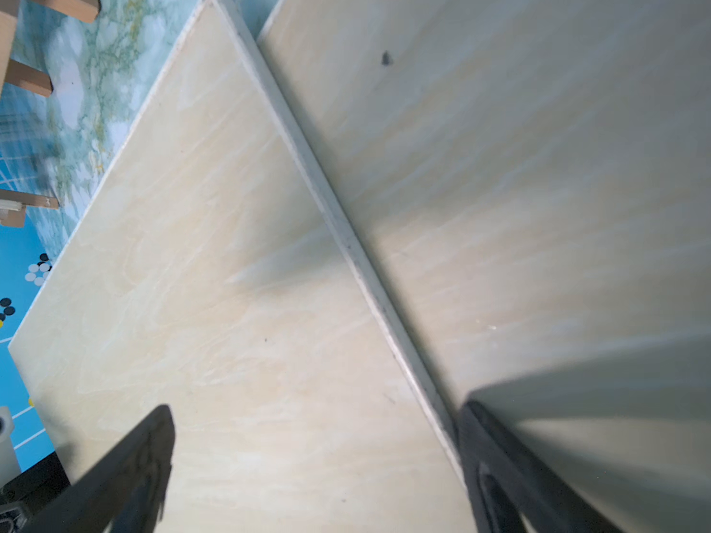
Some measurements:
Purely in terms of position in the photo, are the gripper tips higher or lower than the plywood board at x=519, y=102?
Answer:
lower
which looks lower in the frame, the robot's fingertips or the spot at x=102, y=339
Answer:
the robot's fingertips
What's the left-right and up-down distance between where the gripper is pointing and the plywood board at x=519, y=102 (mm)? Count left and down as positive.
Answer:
(-42, -82)
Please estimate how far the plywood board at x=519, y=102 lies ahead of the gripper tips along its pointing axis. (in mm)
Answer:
9
